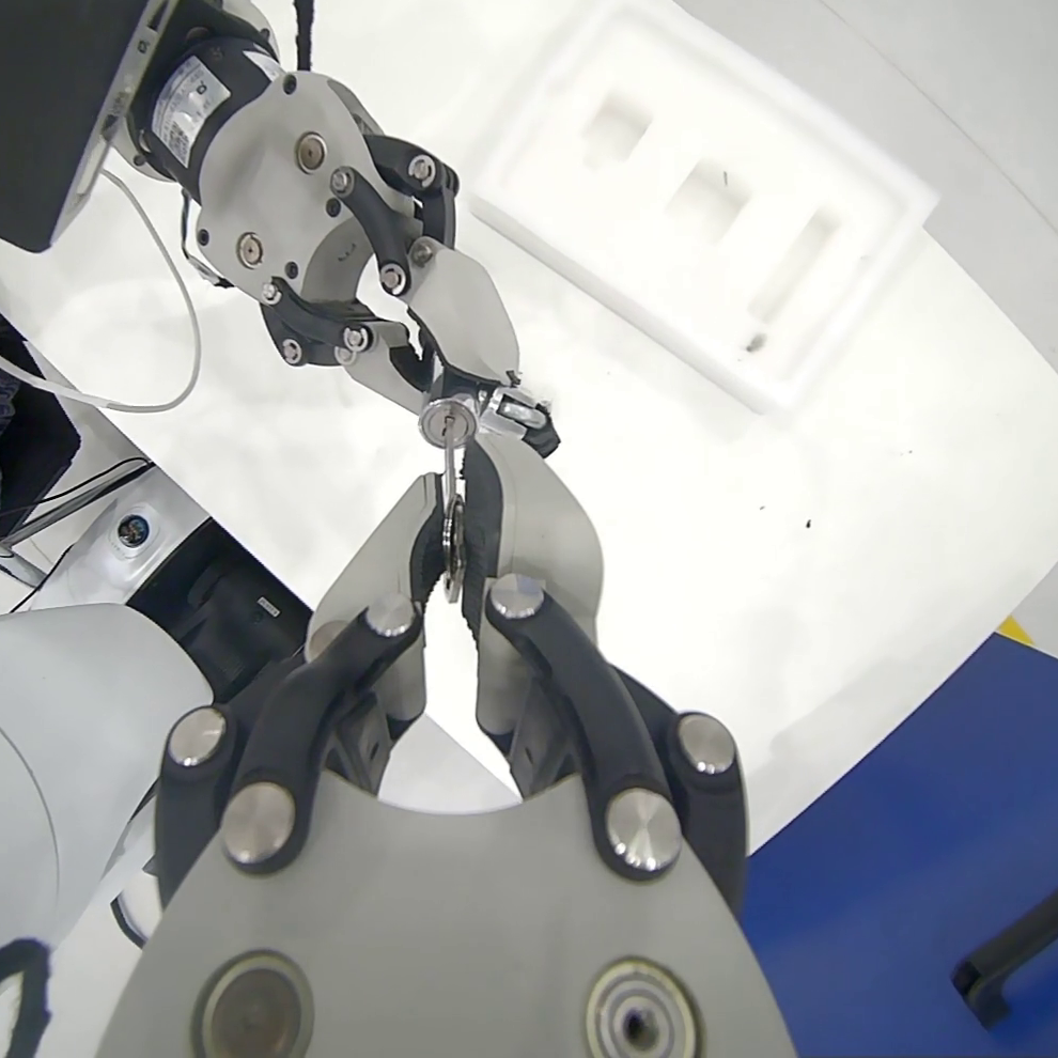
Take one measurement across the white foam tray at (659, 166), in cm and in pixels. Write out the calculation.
Real size ~ 21.8 cm
Edges: (614, 310), (779, 75)
Size in the image = sqrt((779 - 614)**2 + (310 - 75)**2) = 287 px
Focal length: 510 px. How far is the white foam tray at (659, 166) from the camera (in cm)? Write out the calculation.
Depth = focal length * real size / size in the image = 510 * 21.8 / 287 = 38.7 cm
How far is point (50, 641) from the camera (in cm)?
36.6
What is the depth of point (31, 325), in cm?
46.6
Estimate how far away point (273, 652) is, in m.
0.821
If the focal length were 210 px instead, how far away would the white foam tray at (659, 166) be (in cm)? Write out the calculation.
Depth = focal length * real size / size in the image = 210 * 21.8 / 287 = 16.0 cm
